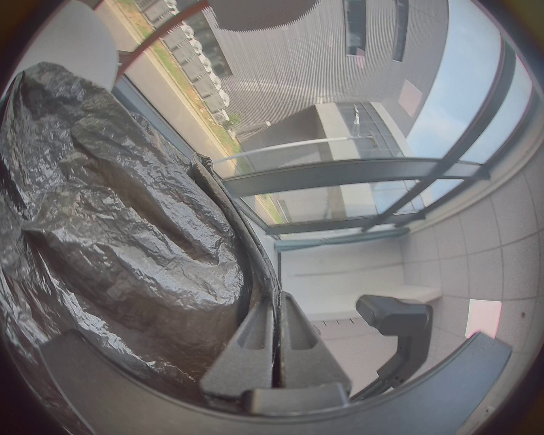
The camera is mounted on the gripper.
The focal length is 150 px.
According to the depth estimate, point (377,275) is 2.49 m from the camera.
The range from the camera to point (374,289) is 2.41 m.
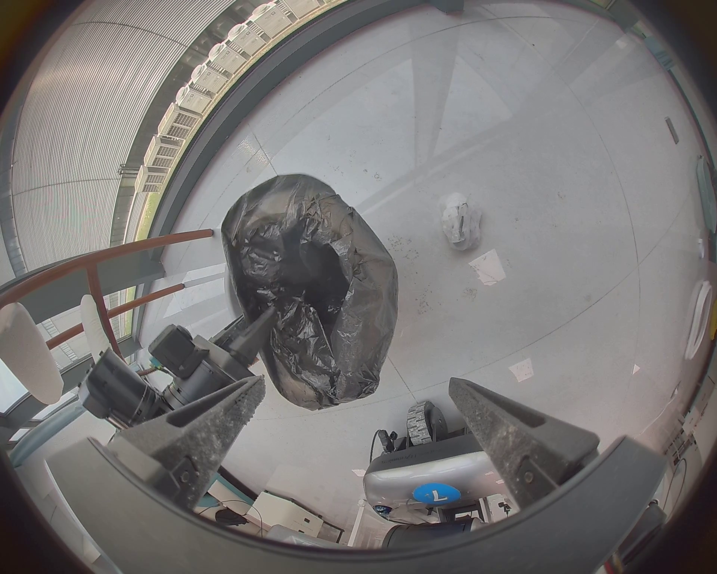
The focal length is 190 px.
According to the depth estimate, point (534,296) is 0.34 m from the camera.
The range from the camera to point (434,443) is 0.34 m.
